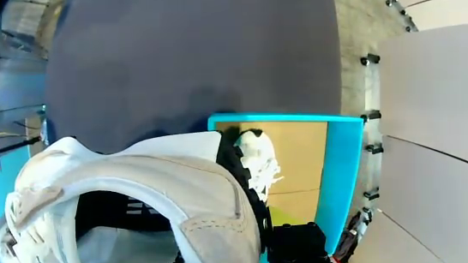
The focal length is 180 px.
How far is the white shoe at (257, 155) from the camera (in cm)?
37.5
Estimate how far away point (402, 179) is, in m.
1.103
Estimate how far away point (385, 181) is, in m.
1.352
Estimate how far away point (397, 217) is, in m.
1.163
